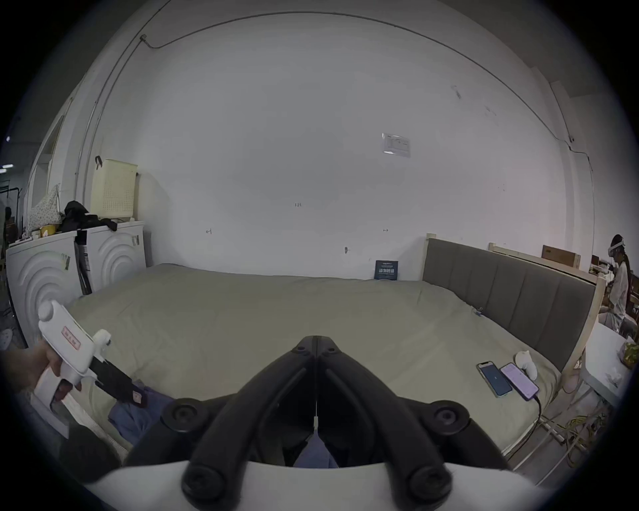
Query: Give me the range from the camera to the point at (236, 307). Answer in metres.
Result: The distance between the camera and the point at (236, 307) comes out to 0.699 m.
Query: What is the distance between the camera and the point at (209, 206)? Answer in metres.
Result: From the viewpoint of this photo, the point at (209, 206) is 1.154 m away.
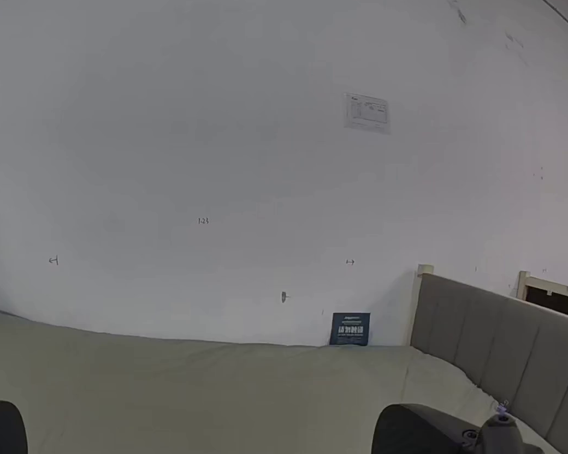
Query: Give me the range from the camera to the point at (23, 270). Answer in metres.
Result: The distance between the camera and the point at (23, 270) comes out to 0.990 m.
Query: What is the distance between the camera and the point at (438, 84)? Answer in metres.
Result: From the viewpoint of this photo, the point at (438, 84) is 1.366 m away.
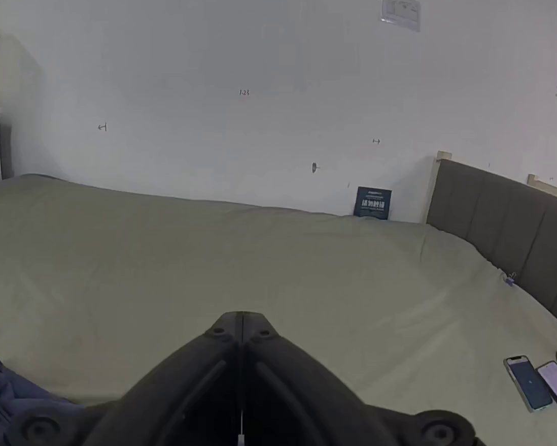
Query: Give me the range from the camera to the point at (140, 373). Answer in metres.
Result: The distance between the camera and the point at (140, 373) comes out to 0.353 m.
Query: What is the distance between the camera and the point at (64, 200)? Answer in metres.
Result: From the viewpoint of this photo, the point at (64, 200) is 0.852 m away.
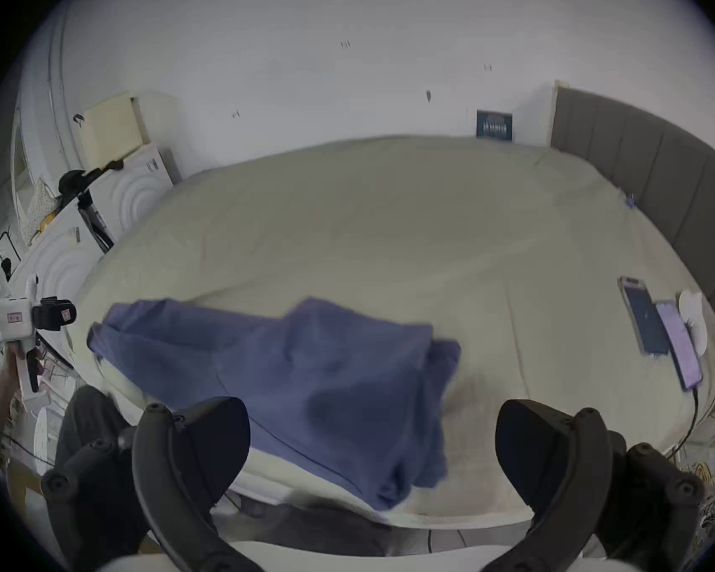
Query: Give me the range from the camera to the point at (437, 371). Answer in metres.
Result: The distance between the camera and the point at (437, 371) comes out to 0.210 m.
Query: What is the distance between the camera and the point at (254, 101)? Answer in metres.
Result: From the viewpoint of this photo, the point at (254, 101) is 0.903 m away.
